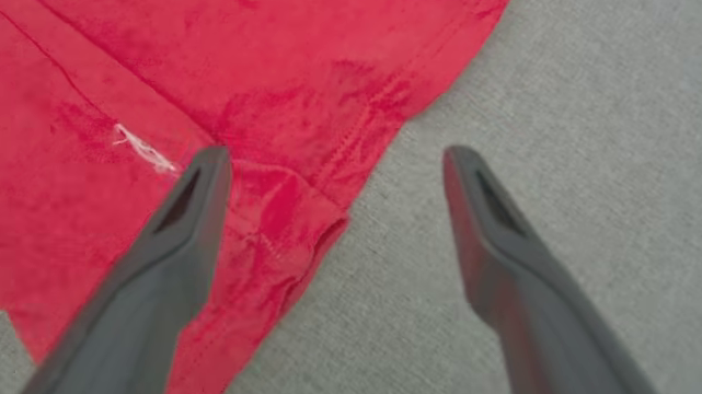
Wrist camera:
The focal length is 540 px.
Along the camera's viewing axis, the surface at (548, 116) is 23.5 cm out.
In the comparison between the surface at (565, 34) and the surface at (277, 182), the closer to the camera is the surface at (277, 182).
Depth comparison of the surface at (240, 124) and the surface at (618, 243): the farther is the surface at (618, 243).
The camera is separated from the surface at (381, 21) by 22.2 cm.
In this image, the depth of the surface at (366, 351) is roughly 20.2 cm.
